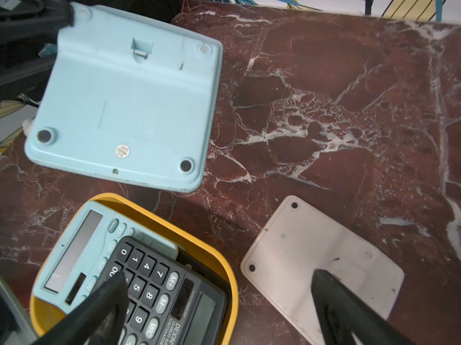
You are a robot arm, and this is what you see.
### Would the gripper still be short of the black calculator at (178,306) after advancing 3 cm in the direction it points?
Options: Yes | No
Yes

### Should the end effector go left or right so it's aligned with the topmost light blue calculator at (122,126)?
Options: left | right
left

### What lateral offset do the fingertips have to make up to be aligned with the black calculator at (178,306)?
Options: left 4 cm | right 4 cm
left 4 cm

